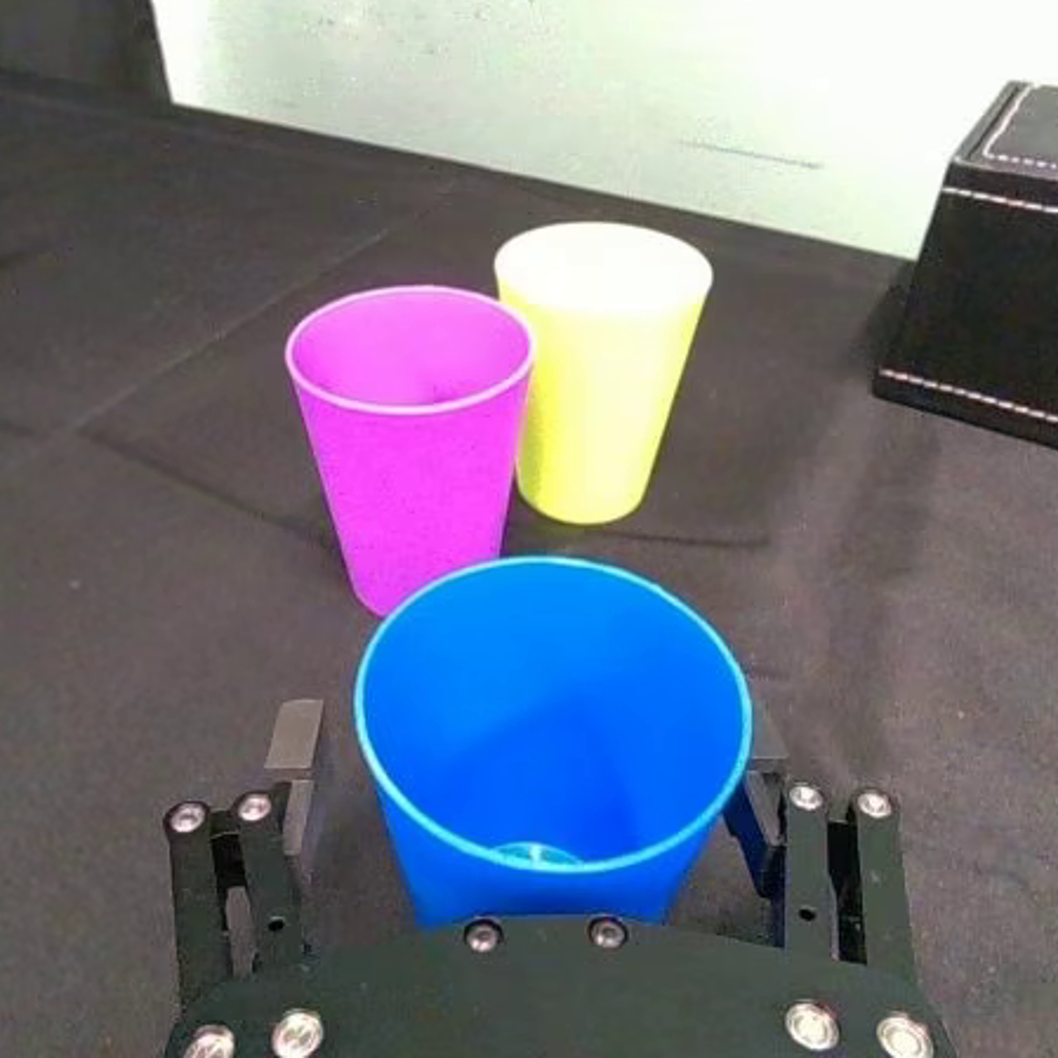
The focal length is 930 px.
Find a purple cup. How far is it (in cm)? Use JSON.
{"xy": [408, 375], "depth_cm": 27.5}
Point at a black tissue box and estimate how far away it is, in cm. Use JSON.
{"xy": [1052, 326], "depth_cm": 32.1}
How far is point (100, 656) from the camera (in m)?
0.262
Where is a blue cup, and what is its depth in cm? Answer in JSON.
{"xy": [554, 715], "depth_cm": 19.4}
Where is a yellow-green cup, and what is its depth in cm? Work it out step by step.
Pixel: (585, 455)
Endpoints: (603, 222), (603, 521)
Apparent span = 521 - 222 = 299 px
True span ≈ 9.6 cm
Depth = focal length * true span / apparent span = 930 * 9.6 / 299 = 29.9 cm
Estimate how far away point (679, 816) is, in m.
0.167
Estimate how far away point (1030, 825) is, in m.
0.222
